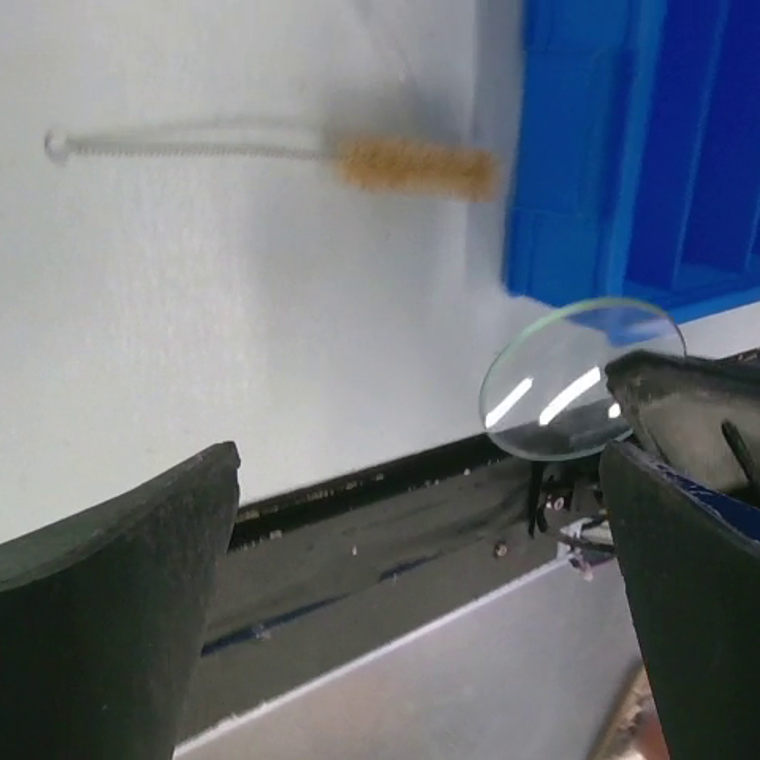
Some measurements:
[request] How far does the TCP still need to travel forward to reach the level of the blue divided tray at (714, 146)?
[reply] Still 30.7 cm.
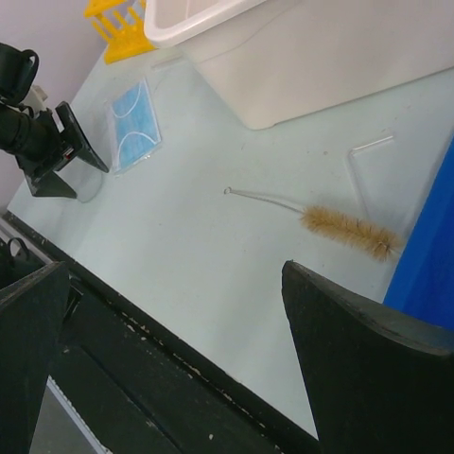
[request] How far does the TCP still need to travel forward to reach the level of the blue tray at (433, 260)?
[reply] Still 5.5 cm.
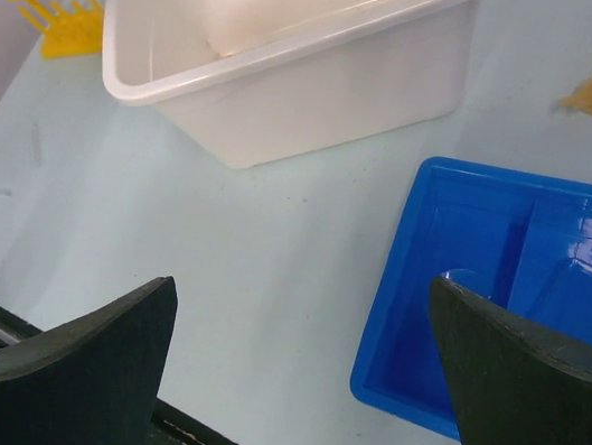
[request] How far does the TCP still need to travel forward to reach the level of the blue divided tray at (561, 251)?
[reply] Still 14.2 cm.
